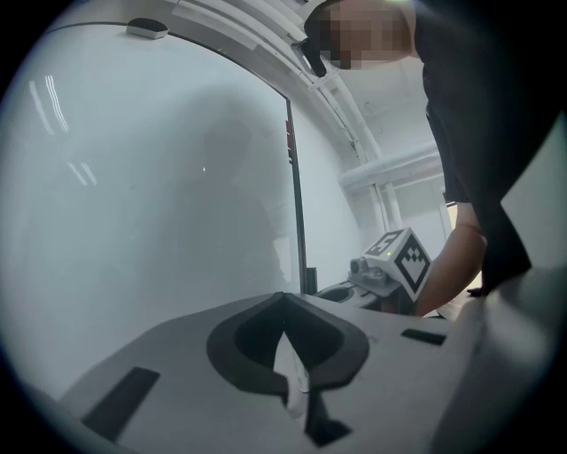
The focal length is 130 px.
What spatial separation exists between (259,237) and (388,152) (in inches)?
74.96

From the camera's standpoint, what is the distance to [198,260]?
0.14 metres

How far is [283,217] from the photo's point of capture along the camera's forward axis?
9.55 inches

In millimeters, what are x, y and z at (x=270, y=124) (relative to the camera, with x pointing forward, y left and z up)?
(270, 30, 244)

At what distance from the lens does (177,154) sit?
0.424ft

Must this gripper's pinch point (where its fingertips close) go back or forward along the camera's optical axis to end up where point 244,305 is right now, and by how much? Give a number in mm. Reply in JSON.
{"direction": "back", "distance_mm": 32}

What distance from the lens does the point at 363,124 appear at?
3.695 ft

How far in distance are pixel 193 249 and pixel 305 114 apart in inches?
63.56

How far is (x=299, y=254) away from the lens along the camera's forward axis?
0.823 ft

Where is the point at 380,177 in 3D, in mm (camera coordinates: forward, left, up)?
(1144, -993, 506)

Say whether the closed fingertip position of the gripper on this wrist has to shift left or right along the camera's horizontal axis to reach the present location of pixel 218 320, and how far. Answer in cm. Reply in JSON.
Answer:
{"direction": "left", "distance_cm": 4.1}

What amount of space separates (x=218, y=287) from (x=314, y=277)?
0.18 m

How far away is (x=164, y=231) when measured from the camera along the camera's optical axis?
4.45 inches

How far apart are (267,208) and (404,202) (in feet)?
5.84

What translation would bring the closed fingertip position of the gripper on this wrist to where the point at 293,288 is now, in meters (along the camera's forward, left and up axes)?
(0.117, -0.011, -0.057)

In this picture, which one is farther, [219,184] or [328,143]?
[328,143]

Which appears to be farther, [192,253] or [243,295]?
[243,295]

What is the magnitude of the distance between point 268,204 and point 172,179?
145 mm

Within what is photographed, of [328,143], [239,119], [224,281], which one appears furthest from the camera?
[328,143]

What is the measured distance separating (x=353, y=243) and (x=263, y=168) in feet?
4.40

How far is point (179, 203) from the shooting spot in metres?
0.13

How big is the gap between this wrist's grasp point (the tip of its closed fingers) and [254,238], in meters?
0.10

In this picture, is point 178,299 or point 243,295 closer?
point 178,299

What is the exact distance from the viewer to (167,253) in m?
0.11

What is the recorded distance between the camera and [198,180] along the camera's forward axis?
0.15 meters

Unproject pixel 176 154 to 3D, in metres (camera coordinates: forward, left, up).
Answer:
(0.128, 0.133, 0.091)

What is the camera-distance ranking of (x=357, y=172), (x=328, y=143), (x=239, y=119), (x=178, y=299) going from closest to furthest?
(x=178, y=299) < (x=239, y=119) < (x=357, y=172) < (x=328, y=143)
